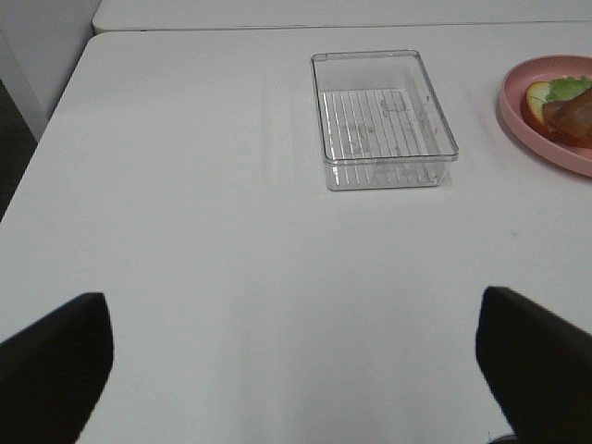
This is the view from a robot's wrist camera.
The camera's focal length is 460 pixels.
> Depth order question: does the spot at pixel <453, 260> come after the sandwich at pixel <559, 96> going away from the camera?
no
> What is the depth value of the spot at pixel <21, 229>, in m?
around 0.449 m
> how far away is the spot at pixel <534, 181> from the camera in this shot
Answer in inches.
around 19.3 in
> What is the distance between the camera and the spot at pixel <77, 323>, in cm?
around 10.2 cm
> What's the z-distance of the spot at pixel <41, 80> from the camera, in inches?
around 22.0 in
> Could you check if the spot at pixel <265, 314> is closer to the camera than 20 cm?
no
